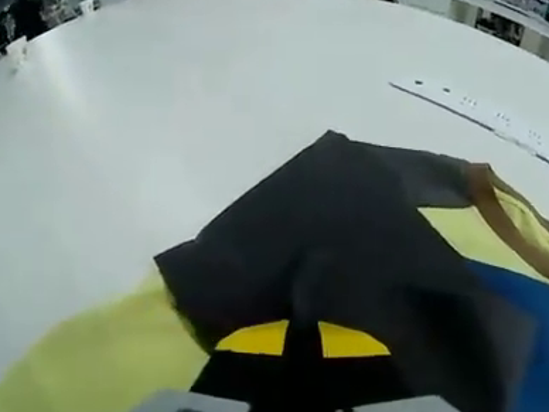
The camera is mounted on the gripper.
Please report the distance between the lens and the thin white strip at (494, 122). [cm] about 23.8 cm
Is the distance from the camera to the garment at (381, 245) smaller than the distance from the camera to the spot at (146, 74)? yes
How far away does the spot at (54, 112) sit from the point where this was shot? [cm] about 28.2 cm
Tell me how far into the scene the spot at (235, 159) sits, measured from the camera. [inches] about 8.1 in
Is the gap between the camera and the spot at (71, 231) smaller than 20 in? yes
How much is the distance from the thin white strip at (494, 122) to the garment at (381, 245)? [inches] about 8.6 in
